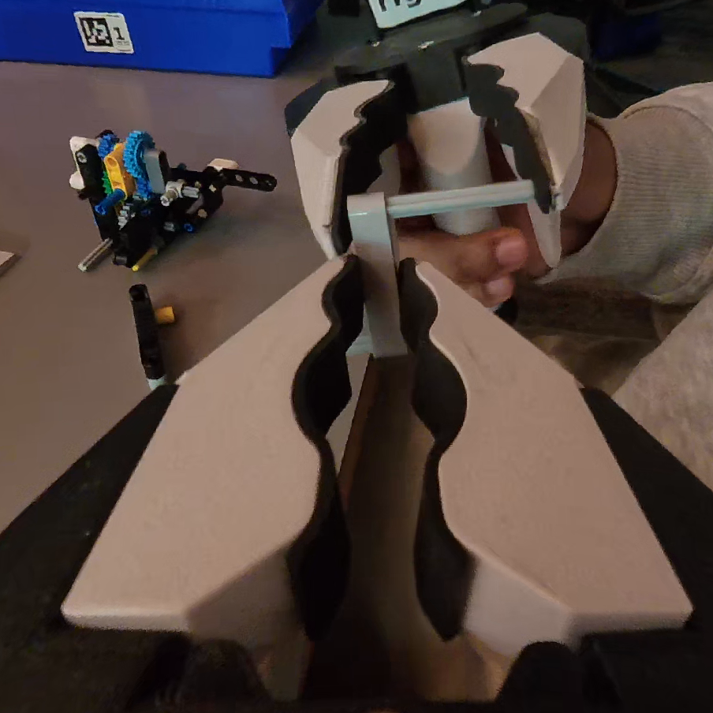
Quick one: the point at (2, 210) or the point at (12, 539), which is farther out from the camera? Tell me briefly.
The point at (2, 210), I'd say.
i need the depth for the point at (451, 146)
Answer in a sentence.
That's 220 mm.
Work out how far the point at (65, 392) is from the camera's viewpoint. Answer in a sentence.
I'd say 267 mm.
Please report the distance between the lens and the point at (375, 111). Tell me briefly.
187 mm.
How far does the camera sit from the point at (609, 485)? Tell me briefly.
78 mm or so.
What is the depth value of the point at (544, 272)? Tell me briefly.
Approximately 265 mm.
